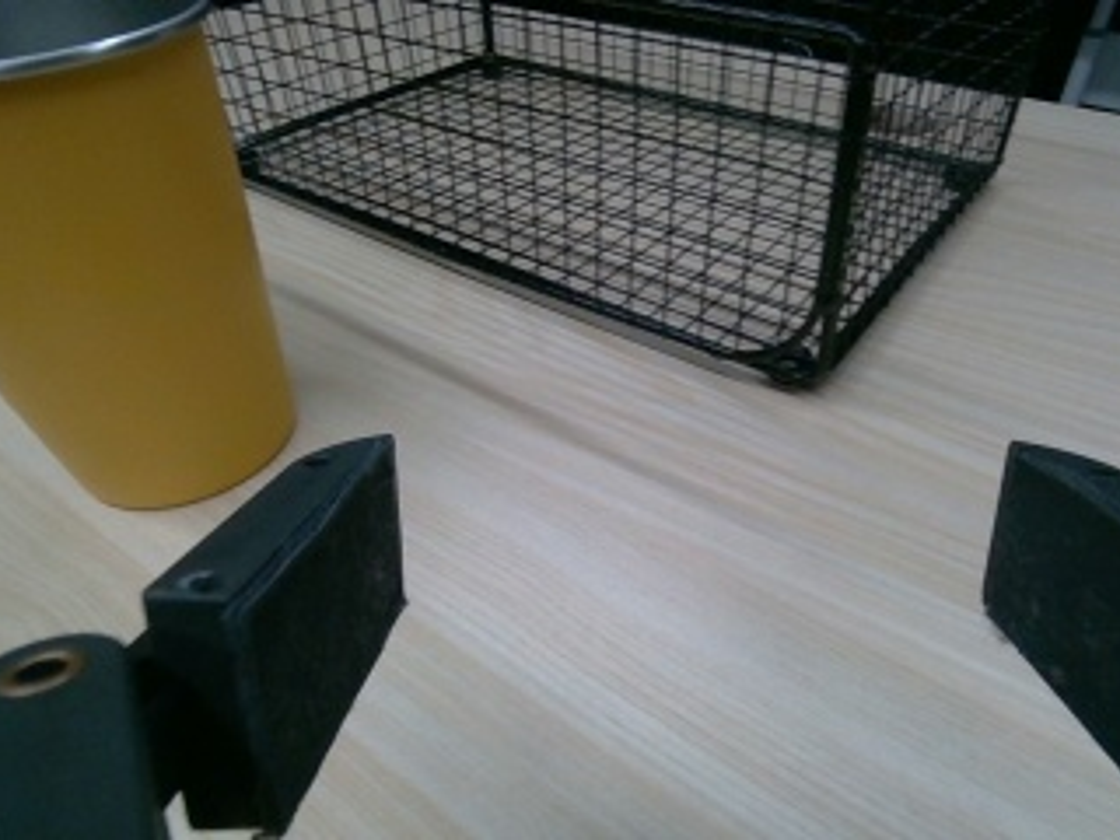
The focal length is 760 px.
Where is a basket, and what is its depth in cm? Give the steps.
Pixel: (736, 218)
Edge pixels: (267, 192), (978, 192)
Apparent size = 978 - 267 = 711 px
Actual size ≈ 31.7 cm
Depth = focal length · actual size / apparent size = 760 · 31.7 / 711 = 33.9 cm
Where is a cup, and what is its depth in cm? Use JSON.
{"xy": [64, 236], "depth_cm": 14.6}
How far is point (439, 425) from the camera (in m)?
0.227
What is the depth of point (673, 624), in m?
0.175
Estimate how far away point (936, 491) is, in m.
0.208
